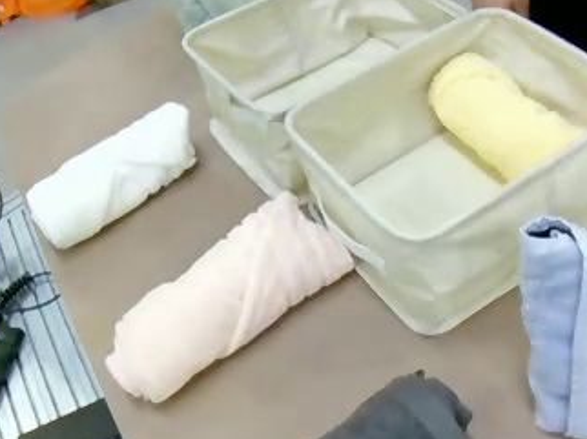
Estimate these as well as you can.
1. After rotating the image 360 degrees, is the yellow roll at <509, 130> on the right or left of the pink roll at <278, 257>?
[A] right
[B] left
A
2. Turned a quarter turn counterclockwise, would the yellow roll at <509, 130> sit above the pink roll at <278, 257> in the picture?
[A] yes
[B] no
A
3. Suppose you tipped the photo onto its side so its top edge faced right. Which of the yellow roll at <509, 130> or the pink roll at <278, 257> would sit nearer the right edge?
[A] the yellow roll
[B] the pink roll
A
